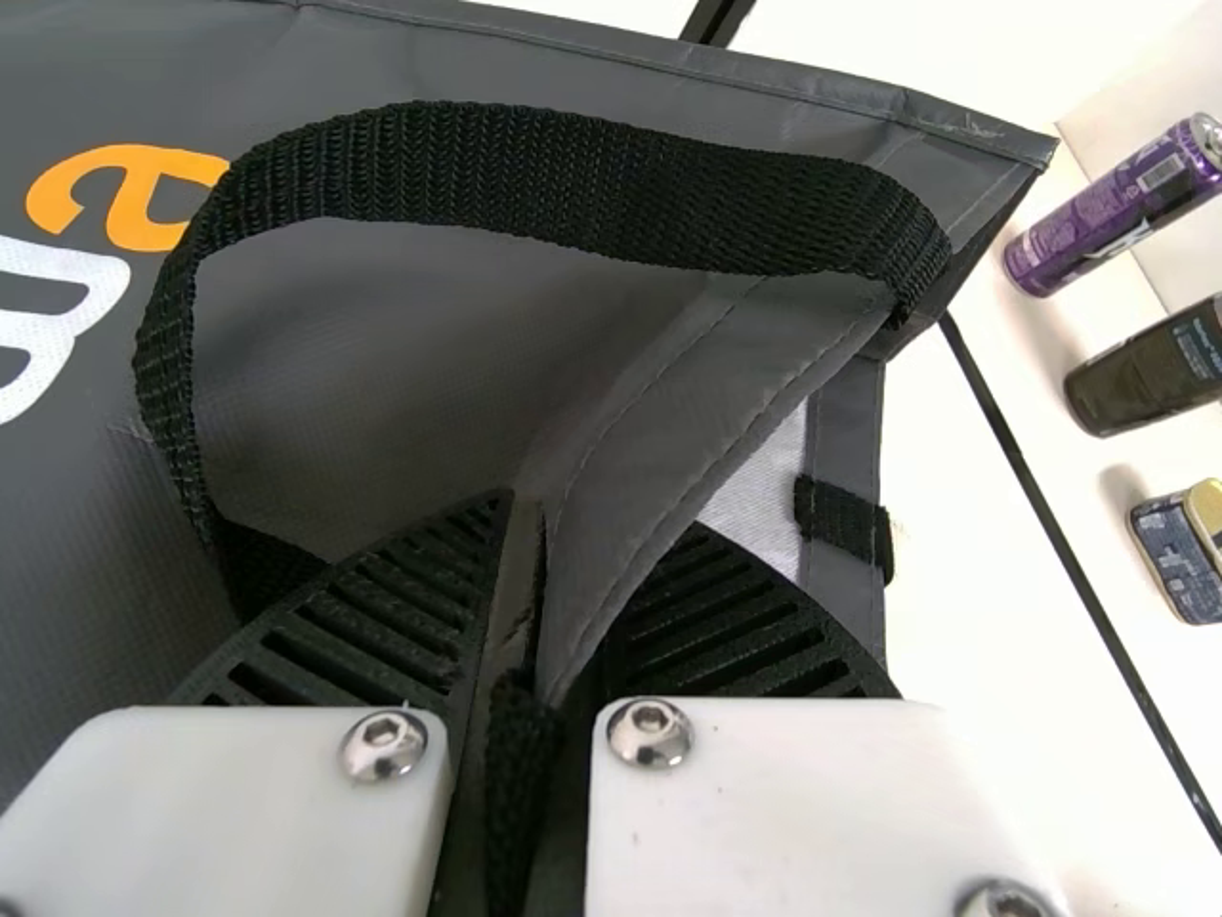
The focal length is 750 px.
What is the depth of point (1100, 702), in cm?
48.9
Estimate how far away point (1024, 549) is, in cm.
51.2
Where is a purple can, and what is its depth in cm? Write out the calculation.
Location: (1173, 172)
Edges: (1100, 178), (1141, 239)
Span in the image = √((1141 − 1100)² + (239 − 178)²) = 73 px
Actual span ≈ 5.4 cm
Depth = focal length × actual span ÷ span in the image = 750 × 5.4 ÷ 73 = 55.5 cm
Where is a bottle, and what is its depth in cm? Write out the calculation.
Location: (1159, 373)
Edges: (1137, 335), (1176, 413)
Span in the image = √((1176 − 1137)² + (413 − 335)²) = 87 px
Actual span ≈ 6.3 cm
Depth = focal length × actual span ÷ span in the image = 750 × 6.3 ÷ 87 = 54.3 cm
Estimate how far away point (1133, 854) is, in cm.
45.4
